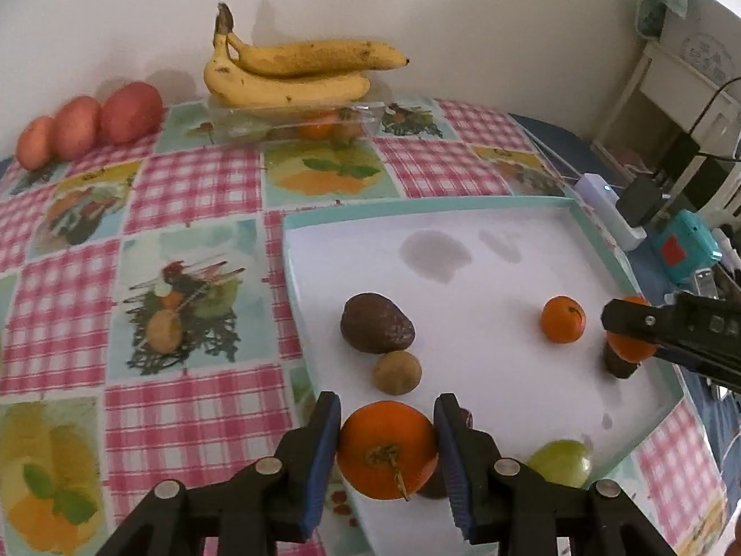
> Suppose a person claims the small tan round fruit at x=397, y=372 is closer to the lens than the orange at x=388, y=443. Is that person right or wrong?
wrong
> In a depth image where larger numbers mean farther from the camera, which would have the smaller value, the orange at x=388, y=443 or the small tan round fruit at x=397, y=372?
the orange
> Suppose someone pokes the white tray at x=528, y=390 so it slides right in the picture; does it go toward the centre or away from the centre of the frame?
away from the centre
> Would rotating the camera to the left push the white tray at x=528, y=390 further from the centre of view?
yes
